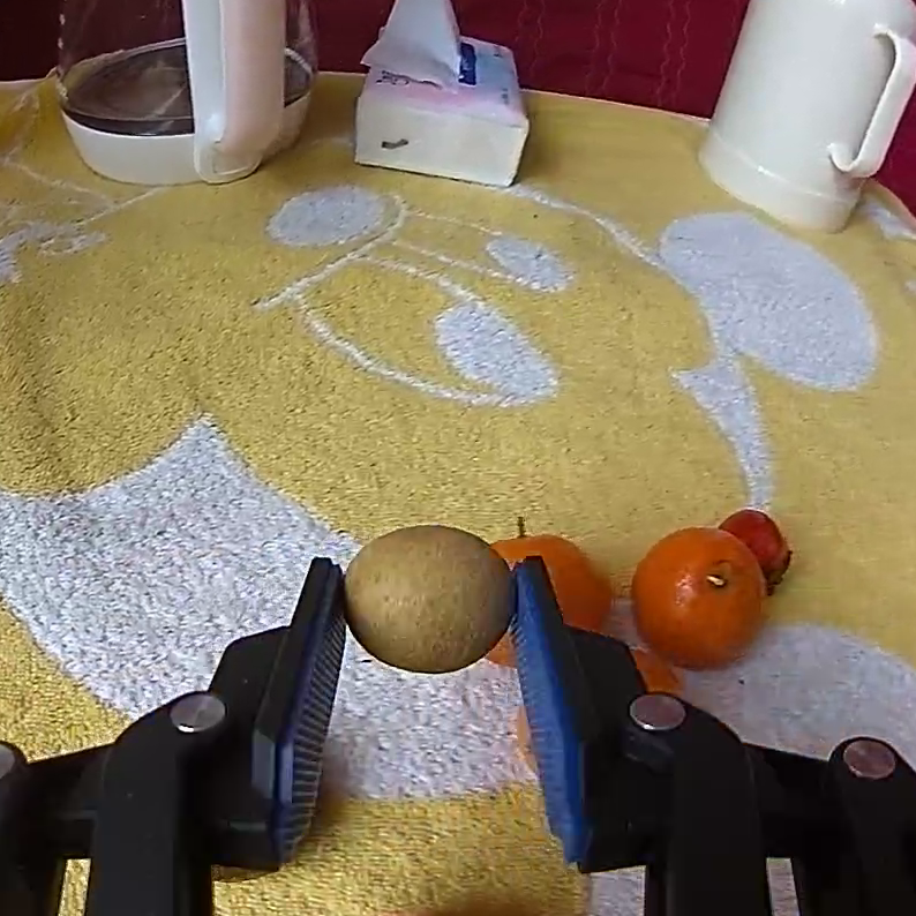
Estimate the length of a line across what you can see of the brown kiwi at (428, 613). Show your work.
Real span ≈ 2.5 cm
Endpoints: (428, 525), (428, 672)
Apparent span = 672 − 525 = 147 px
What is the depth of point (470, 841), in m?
0.147
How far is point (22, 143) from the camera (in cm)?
35.4
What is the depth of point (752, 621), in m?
0.175
